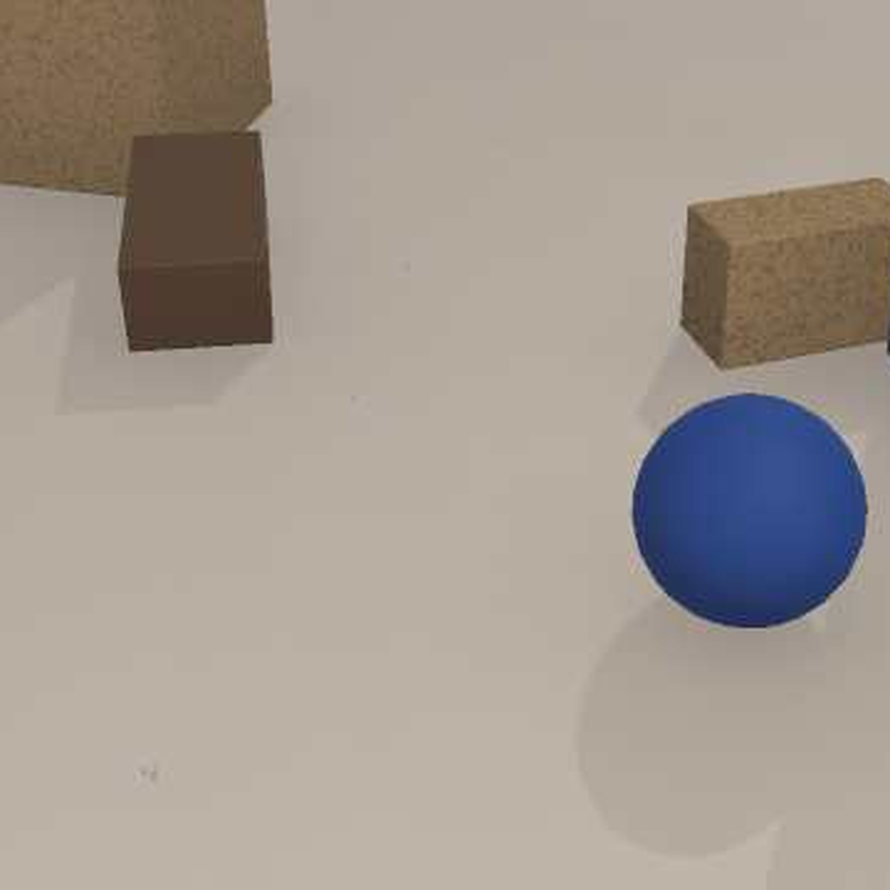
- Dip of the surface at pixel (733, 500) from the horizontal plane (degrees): 51
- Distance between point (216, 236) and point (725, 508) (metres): 0.166
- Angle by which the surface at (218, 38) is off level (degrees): 90
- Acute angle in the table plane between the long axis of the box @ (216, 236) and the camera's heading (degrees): 6
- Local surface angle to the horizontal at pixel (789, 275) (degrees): 90
